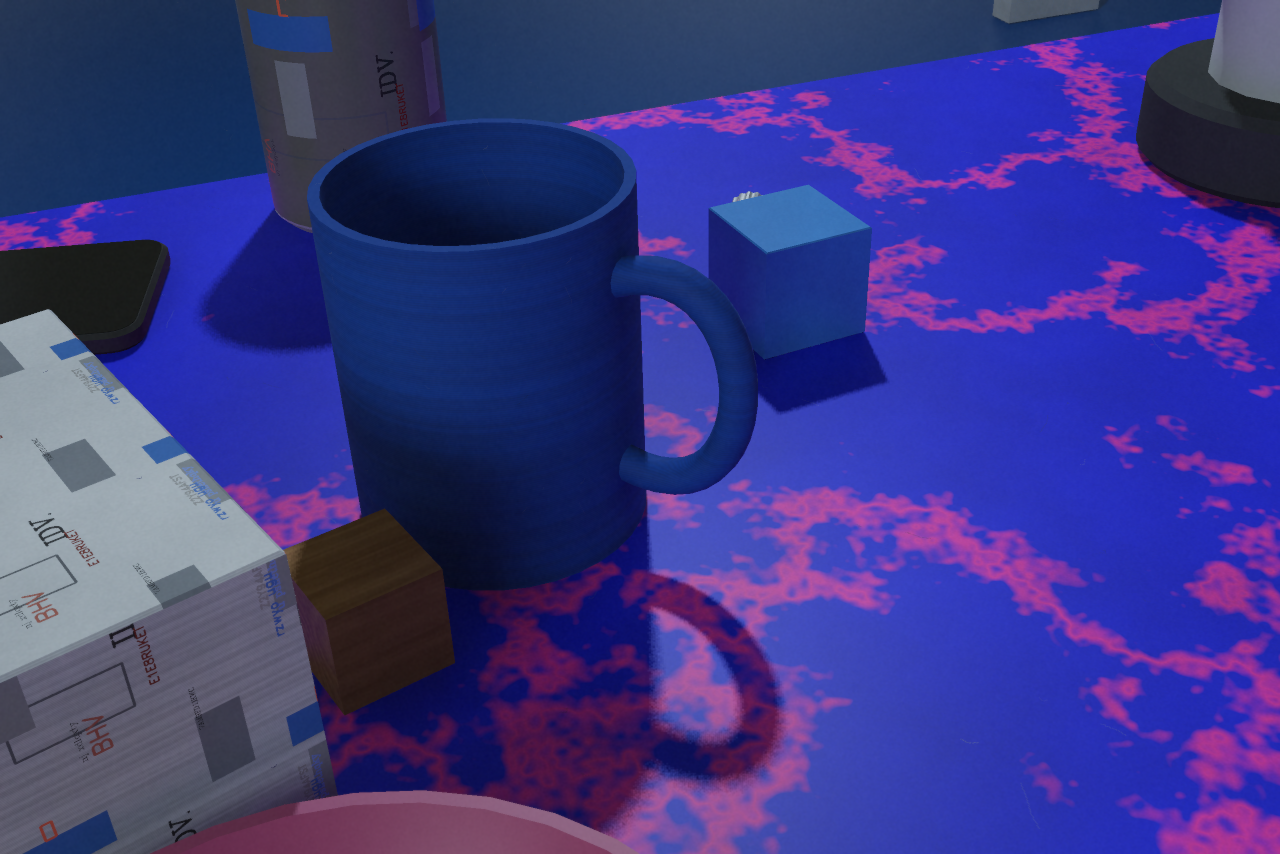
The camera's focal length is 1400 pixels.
does the mug @ (508, 344) sit closer to the lens than the spot at pixel (764, 5) does
Answer: yes
For this image, is the camera closer to the spot at pixel (615, 29) or not, when compared with the block @ (370, 609)?
Answer: no
How far off is the spot at pixel (553, 111) from whoever took this picture? Round it. Tell me briefly.
Answer: Approximately 284 centimetres.
Give the depth of the spot at pixel (288, 89) relative to the camera. Round it. Answer in a sentence.
Answer: The spot at pixel (288, 89) sits about 52 centimetres away.
how much deeper in the frame is the spot at pixel (9, 282) than the spot at pixel (603, 345)
Round it. Tell me briefly.
Answer: 16 centimetres farther.
How far does the spot at pixel (35, 840) lie from the point of view of this shot? Round it. Answer in a sentence.
Answer: That's 25 centimetres.
The block @ (370, 609) from the mug @ (508, 344), distance? Round it. Tell me briefly.
Answer: Around 7 centimetres, point to point.
